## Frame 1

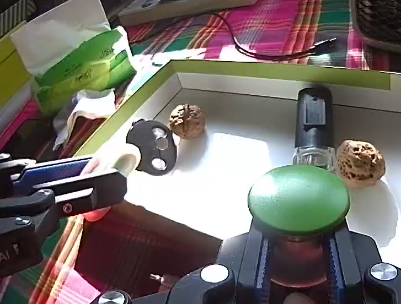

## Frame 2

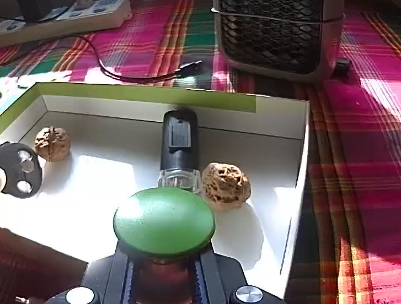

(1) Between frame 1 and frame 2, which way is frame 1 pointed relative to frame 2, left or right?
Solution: Left
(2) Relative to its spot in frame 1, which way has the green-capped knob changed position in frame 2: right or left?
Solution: Left
